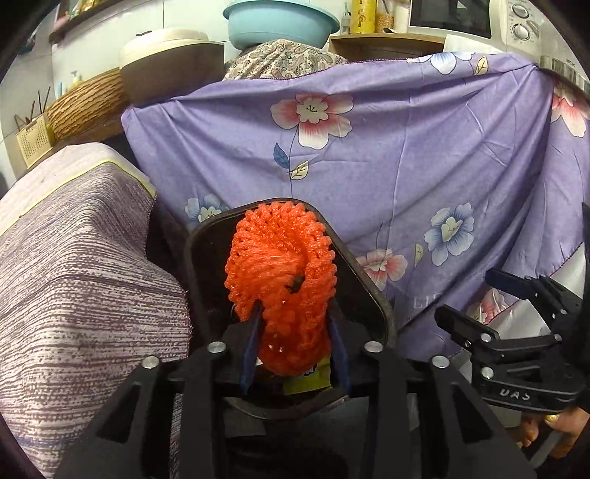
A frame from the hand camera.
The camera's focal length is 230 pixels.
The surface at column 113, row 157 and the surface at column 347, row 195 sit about 389 mm from each other.
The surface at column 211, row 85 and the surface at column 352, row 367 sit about 509 mm from each other.
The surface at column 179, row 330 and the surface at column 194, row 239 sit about 200 mm from each other.
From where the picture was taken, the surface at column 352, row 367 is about 69 mm away.
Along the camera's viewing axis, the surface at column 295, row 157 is 431 mm out.
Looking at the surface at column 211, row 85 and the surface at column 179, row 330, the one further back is the surface at column 211, row 85.
